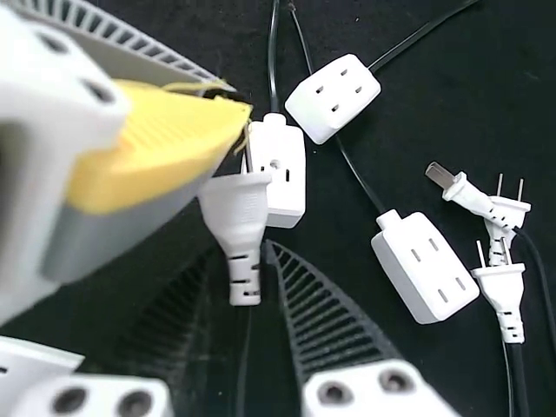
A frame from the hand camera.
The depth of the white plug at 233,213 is 11.7 centimetres.
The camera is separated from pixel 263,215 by 12.0 centimetres.
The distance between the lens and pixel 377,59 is 23.9 centimetres.
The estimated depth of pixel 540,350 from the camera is 20.4 centimetres.
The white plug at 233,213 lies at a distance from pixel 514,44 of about 25.9 centimetres.
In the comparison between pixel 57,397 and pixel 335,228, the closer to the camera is pixel 57,397.
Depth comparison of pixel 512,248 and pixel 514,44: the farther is pixel 514,44.
